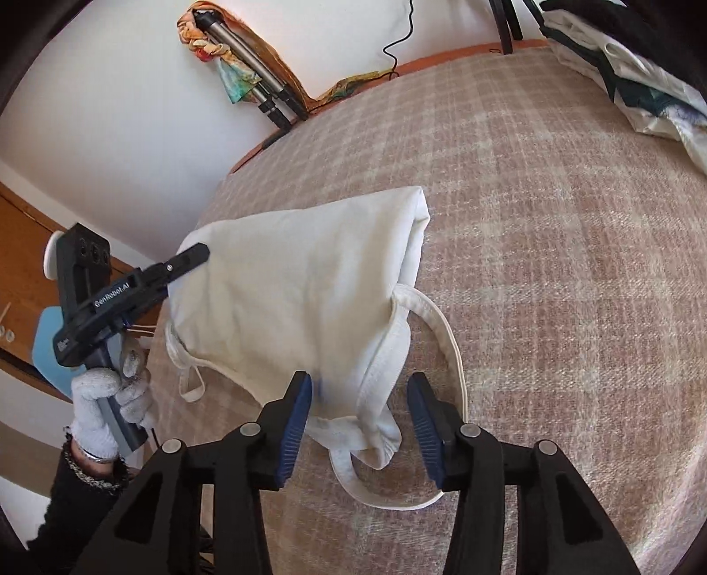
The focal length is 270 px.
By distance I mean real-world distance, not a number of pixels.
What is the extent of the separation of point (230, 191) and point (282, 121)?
16.4 cm

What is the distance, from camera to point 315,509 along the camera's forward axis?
12.2cm

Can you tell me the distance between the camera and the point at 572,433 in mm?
72

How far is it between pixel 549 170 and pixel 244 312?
21.8 cm

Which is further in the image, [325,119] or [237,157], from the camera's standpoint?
[237,157]

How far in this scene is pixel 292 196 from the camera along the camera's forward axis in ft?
0.882

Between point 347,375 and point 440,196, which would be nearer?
point 347,375

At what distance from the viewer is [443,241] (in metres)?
0.146

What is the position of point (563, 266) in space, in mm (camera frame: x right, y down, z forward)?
(95, -18, 99)

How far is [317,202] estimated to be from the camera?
0.233 m

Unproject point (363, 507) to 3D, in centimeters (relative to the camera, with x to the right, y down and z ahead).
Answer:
(0.3, 10.0, 11.0)

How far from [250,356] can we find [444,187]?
167mm

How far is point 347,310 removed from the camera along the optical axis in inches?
5.38

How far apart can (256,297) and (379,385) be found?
0.343 ft

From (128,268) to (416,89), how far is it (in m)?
1.720

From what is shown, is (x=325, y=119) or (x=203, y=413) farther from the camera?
(x=325, y=119)

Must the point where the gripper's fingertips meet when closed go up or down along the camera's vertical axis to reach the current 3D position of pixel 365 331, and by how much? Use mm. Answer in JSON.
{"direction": "up", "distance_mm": 25}

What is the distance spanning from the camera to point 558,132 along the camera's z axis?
0.120 meters

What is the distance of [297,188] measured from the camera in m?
0.272

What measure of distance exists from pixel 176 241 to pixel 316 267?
1284mm

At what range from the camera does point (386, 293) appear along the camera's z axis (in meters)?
0.128

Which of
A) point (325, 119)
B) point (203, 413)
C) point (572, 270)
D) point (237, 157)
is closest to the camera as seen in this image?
point (572, 270)

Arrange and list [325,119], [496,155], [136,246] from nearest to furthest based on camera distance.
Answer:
1. [496,155]
2. [325,119]
3. [136,246]

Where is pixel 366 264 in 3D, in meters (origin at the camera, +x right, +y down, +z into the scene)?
(0.005, -0.021, 0.139)

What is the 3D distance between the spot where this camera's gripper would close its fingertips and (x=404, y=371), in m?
0.022

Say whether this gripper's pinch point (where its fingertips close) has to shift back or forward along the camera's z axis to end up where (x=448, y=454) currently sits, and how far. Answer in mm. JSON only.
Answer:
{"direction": "back", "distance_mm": 61}

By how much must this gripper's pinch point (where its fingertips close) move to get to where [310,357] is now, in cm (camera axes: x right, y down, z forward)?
(-2.6, -1.0, 1.3)
